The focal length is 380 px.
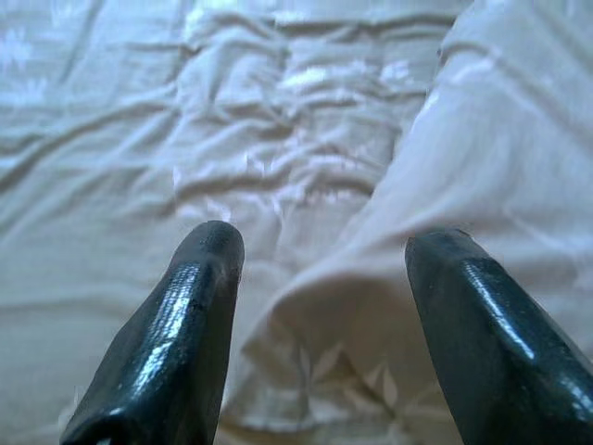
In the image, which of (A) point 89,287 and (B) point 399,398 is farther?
(A) point 89,287

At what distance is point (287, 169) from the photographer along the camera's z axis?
42.4 cm

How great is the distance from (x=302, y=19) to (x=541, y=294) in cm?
52.6

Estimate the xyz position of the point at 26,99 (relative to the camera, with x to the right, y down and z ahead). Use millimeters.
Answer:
(-337, -152, 456)

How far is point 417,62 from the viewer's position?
549 mm

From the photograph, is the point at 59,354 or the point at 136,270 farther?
the point at 136,270

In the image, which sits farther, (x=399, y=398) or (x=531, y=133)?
(x=531, y=133)

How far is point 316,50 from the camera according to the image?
0.549 metres

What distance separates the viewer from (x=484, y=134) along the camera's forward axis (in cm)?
32.6

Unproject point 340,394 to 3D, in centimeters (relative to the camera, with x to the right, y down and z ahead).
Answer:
(3.2, 13.3, 28.9)

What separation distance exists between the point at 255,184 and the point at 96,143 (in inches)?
7.54

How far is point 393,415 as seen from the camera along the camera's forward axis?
11.00 inches

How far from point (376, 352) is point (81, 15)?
626 millimetres

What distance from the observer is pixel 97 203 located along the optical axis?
0.384 m

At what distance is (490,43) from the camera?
412 mm

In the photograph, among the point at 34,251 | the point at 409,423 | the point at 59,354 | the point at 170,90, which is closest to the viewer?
the point at 409,423

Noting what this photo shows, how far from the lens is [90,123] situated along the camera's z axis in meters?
0.442

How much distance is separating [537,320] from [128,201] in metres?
0.394

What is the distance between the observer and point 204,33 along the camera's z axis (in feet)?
1.806

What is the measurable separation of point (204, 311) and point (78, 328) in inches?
12.58

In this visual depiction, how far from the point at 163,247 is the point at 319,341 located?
0.179m

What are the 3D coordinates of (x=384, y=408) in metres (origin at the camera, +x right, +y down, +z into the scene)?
(0.065, 0.141, 0.283)

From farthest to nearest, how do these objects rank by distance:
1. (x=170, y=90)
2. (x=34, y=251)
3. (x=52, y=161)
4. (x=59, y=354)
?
(x=170, y=90), (x=52, y=161), (x=34, y=251), (x=59, y=354)
